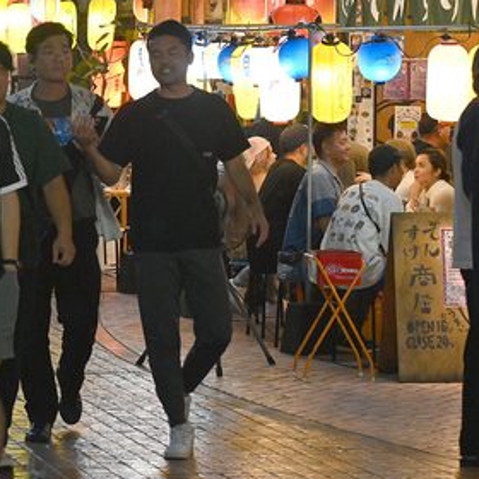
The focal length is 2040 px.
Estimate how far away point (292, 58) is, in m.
17.219
